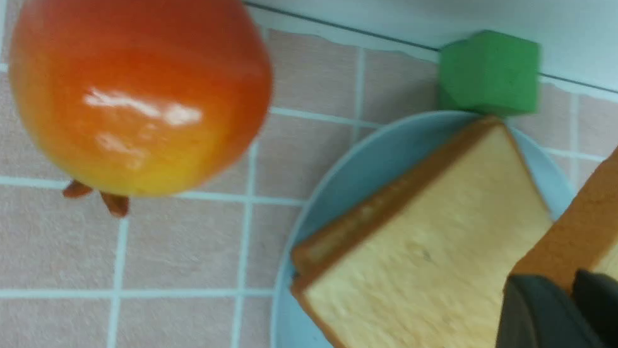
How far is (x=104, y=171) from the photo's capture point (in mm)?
172

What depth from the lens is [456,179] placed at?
9.22 inches

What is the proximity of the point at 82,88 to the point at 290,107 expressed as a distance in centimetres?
12.0

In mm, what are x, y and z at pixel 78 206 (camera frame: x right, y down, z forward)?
(-89, 13, 227)

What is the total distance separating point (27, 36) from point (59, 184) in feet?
0.250

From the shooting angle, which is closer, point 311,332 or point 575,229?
point 575,229

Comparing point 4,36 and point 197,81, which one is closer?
point 197,81

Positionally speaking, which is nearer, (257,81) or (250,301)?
(257,81)

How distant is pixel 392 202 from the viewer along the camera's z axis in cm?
23.8

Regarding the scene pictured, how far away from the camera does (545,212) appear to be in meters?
0.256

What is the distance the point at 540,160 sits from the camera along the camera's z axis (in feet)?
0.990

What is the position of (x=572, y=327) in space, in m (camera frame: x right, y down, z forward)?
(0.043, 0.025, 0.092)

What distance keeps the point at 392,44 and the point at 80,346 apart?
193 mm

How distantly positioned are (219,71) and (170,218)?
0.088m

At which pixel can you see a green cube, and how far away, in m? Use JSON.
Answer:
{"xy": [490, 71], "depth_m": 0.260}

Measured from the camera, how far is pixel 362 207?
242mm

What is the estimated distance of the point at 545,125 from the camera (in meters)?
0.346

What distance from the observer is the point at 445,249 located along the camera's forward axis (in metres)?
0.232
